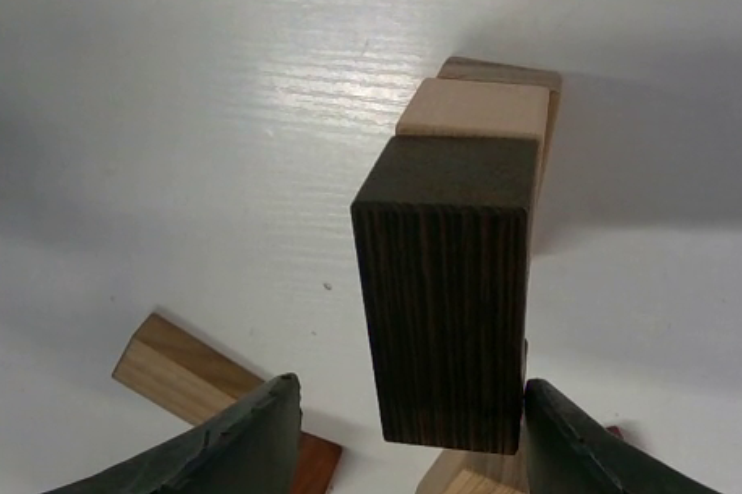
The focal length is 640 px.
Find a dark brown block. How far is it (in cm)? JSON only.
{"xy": [444, 308], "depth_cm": 11.5}
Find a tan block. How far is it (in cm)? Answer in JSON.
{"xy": [472, 106], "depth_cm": 13.3}
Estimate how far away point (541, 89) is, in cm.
14.3
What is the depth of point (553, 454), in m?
0.109
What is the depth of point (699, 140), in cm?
16.1
